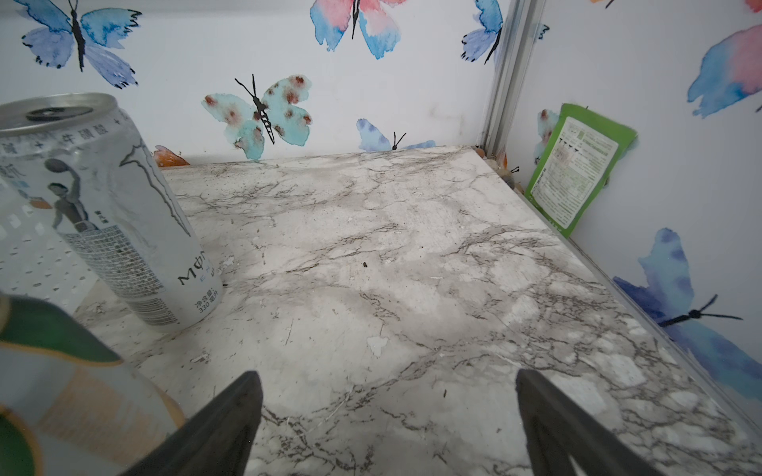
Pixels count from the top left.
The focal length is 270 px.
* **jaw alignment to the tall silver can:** Left by 145 mm and up by 60 mm
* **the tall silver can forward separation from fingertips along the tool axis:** 63 mm
